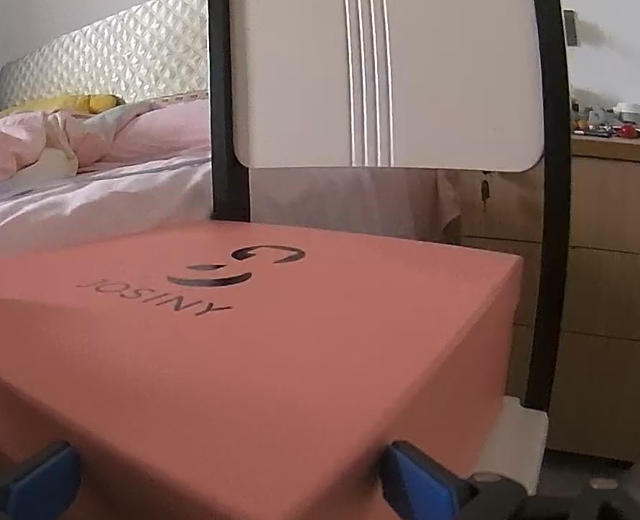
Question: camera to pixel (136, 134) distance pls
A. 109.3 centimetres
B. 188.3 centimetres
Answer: A. 109.3 centimetres

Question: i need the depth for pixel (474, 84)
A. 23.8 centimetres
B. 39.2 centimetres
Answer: B. 39.2 centimetres

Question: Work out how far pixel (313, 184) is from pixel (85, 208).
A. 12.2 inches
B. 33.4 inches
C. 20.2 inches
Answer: A. 12.2 inches

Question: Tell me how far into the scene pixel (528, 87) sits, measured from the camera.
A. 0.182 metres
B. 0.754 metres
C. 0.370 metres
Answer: C. 0.370 metres

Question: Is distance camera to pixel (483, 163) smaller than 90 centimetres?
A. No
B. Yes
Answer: B. Yes

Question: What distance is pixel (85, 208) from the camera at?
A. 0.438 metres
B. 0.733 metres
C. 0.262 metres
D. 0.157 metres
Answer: A. 0.438 metres

